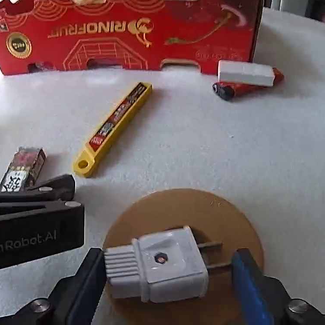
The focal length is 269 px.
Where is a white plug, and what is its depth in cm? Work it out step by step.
Location: (159, 270)
Edges: (148, 234), (162, 303)
Size in pixels = sqrt((162 - 148)**2 + (303 - 234)**2) = 70 px
True size ~ 3.0 cm
Depth = focal length * true size / size in pixels = 269 * 3.0 / 70 = 11.5 cm
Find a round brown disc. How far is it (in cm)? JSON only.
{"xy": [209, 235], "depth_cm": 13.4}
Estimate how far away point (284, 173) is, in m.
0.174
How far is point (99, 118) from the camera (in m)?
0.210
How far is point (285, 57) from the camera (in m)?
0.262
